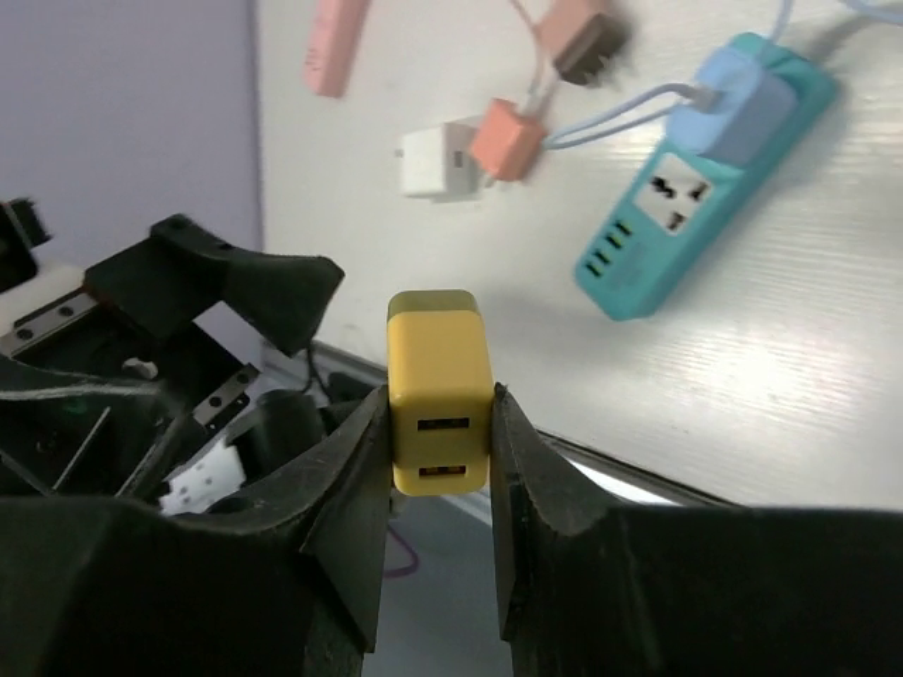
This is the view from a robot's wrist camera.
Need the yellow plug at [440, 373]'s length. I need it in cm.
5.6 cm

Looking at the yellow plug at [440, 373], how wide is it (cm)?
2.5 cm

What is the direct line distance between the pink power strip at [325, 48] and the yellow plug at [440, 373] (cm)?
51.3 cm

